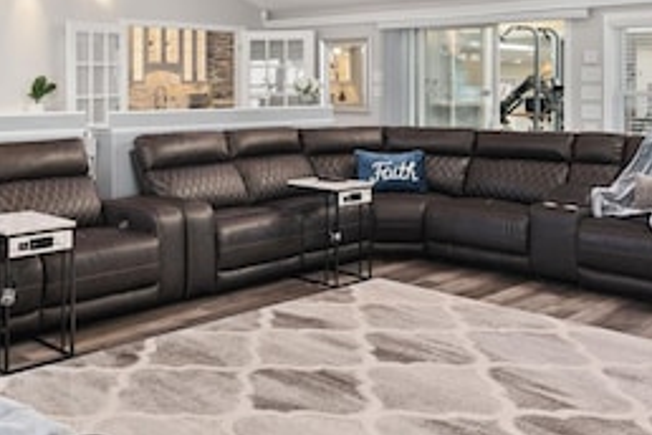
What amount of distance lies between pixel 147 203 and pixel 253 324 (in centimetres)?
105

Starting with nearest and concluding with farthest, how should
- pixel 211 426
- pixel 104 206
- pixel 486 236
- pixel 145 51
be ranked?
pixel 211 426 → pixel 104 206 → pixel 486 236 → pixel 145 51

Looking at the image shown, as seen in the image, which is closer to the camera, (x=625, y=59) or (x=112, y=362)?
(x=112, y=362)

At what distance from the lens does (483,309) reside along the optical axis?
5245 millimetres

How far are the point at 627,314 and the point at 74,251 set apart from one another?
318cm

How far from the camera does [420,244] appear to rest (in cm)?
659

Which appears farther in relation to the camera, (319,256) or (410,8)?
(410,8)

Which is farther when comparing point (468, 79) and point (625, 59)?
point (468, 79)

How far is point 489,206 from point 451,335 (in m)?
1.94

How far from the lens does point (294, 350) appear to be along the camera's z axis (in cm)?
434

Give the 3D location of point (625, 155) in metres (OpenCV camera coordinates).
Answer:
(2.07, -0.44, 6.45)

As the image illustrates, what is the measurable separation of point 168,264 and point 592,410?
2.38 meters

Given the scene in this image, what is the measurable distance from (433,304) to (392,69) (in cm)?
486

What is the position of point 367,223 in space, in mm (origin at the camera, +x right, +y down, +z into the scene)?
(277, 43, 6290)

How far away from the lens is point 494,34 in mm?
9706

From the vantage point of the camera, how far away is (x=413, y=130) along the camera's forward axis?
7394mm

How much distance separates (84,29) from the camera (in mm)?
8281

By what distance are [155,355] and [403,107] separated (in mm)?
6150

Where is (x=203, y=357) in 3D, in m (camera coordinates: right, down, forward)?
(-0.60, 0.68, 4.15)

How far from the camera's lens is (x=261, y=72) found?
9.75m

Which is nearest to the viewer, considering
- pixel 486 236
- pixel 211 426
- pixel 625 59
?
pixel 211 426

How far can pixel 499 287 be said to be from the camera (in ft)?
19.2

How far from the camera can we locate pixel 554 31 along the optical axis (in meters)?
9.57
